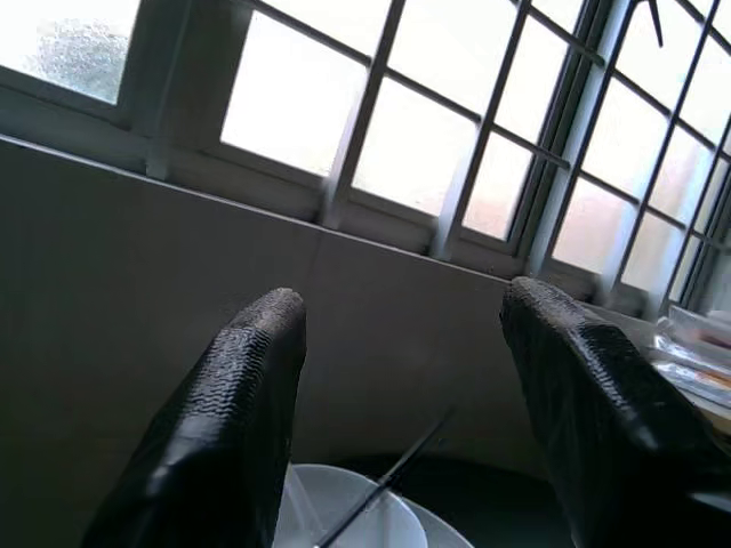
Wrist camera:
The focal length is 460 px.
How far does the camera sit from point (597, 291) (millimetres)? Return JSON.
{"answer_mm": 866}
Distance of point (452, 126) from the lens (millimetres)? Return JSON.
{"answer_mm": 634}
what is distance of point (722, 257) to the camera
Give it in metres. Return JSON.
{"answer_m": 1.042}
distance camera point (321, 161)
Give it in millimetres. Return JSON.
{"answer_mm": 558}
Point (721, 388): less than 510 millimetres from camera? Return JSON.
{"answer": false}
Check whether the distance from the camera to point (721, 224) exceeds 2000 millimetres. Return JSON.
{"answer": false}
